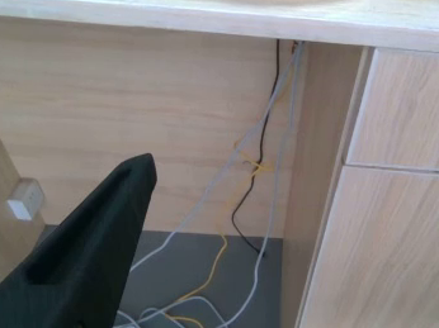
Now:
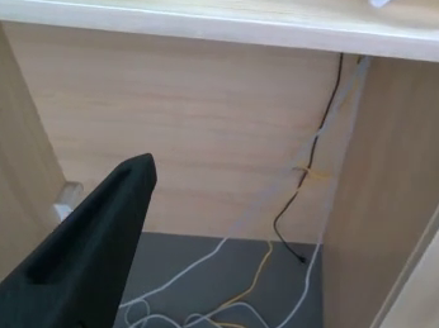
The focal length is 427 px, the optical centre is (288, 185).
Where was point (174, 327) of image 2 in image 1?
[128, 321]
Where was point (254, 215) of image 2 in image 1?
[211, 210]
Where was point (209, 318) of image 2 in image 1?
[165, 312]
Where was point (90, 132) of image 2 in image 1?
[39, 127]
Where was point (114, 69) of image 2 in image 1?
[55, 62]
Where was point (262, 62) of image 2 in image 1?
[200, 54]
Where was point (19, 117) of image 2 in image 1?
out of view
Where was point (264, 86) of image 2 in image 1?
[205, 78]
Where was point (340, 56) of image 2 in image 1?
[275, 46]
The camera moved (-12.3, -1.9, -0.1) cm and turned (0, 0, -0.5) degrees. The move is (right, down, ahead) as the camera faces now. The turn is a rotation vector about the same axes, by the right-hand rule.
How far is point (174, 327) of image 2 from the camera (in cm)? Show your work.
Same point in image 1: (128, 321)
Lens distortion: small
Without the rotation = (128, 321) rotated by (0, 0, 0.5) degrees = (127, 320)
Disparity in x = 127 - 174 = -47 px
Pixels from centre = 127 - 288 = -161 px
Depth = (focal length · move right - pixels from centre · move ahead) / disparity = (427 · (-12.3) - (-161) · (-0.1)) / (-47) = (-5252.1 - 16.1) / (-47) = -5268.2 / (-47) = 112.1 cm
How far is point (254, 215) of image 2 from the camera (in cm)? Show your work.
Same point in image 1: (211, 210)
Lens distortion: small
Without the rotation = (211, 210) rotated by (0, 0, 0.5) degrees = (211, 209)
Disparity in x = 211 - 254 = -43 px
Pixels from centre = 211 - 288 = -77 px
Depth = (focal length · move right - pixels from centre · move ahead) / disparity = (427 · (-12.3) - (-77) · (-0.1)) / (-43) = (-5252.1 - 7.7) / (-43) = -5259.8 / (-43) = 122.3 cm
